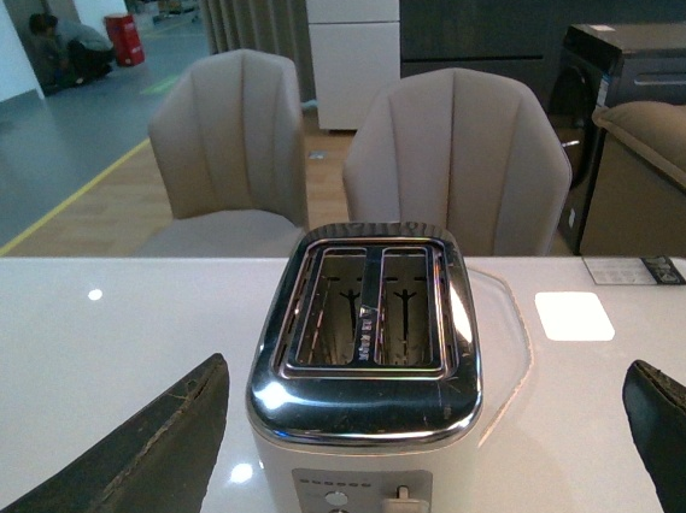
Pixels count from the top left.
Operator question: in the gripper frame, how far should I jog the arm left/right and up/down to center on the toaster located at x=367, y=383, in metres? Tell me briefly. Move 0.020 m left and 0.140 m down.
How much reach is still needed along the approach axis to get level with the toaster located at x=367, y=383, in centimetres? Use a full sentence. The gripper's remaining advance to be level with the toaster located at x=367, y=383 is 14.4 cm.
